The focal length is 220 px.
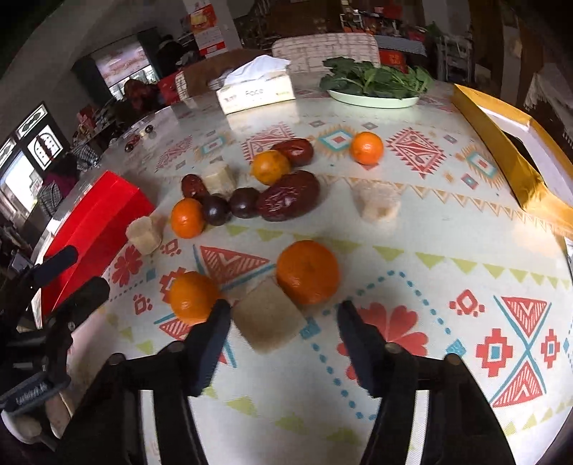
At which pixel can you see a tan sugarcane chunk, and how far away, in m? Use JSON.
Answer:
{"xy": [267, 318], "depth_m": 0.103}

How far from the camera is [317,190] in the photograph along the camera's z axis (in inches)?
6.31

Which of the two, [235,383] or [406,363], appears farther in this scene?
[235,383]

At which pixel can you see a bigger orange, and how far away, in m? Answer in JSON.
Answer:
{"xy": [308, 272], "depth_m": 0.112}

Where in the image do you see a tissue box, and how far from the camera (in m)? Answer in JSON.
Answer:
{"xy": [256, 93], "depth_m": 0.325}

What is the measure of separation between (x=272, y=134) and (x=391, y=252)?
0.221 metres

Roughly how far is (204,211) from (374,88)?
11.70 inches

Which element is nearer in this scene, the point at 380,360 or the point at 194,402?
the point at 380,360

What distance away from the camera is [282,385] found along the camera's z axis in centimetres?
10.8

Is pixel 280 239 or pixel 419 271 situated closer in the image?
pixel 419 271

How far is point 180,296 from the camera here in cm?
11.9

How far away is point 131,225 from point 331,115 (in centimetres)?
29.4

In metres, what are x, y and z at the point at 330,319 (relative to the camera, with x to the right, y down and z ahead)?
(0.028, 0.043, 0.124)

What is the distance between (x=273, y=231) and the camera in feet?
0.564

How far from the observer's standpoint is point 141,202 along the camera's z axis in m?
0.215

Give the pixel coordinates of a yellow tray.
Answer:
(512, 157)

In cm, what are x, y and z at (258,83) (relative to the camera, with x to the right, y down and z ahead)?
(-4.4, -29.1, 30.9)

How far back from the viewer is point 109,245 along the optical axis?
0.649 feet

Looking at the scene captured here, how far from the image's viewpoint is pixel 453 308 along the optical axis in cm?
10.5

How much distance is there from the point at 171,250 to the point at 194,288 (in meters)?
0.086

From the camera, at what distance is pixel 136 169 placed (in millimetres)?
344
